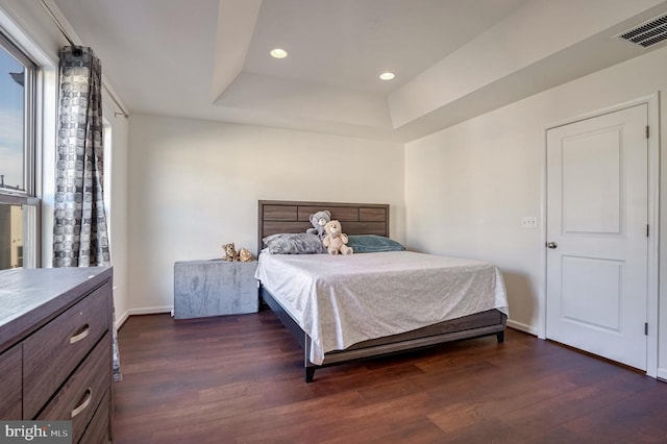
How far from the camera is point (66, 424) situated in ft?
3.02

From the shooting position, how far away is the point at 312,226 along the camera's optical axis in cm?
442

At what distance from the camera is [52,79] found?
1989 millimetres

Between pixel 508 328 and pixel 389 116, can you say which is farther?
pixel 389 116

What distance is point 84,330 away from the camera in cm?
110

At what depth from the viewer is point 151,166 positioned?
151 inches

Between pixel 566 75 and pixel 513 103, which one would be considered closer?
pixel 566 75

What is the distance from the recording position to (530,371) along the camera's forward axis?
2.39m

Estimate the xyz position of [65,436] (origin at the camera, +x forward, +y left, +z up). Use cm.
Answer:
(90, 76, -61)

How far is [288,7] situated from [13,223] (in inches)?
89.6

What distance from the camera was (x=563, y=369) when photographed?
243 centimetres

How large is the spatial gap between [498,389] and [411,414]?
71 cm

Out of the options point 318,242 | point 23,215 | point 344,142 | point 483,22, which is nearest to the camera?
point 23,215

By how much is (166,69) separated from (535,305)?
4078 mm

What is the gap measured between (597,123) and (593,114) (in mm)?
90

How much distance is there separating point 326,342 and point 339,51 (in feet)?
8.59

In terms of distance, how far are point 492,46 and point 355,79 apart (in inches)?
56.8

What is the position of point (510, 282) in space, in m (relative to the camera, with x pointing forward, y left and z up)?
(3.44, -1.92, -0.66)

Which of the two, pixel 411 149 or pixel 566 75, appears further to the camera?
pixel 411 149

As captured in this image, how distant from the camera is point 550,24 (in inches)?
91.7

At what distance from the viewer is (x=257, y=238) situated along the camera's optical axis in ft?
13.9

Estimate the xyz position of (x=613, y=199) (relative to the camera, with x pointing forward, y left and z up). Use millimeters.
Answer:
(2590, -2286, 183)

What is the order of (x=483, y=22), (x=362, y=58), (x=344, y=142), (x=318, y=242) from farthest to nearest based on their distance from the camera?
(x=344, y=142), (x=318, y=242), (x=362, y=58), (x=483, y=22)
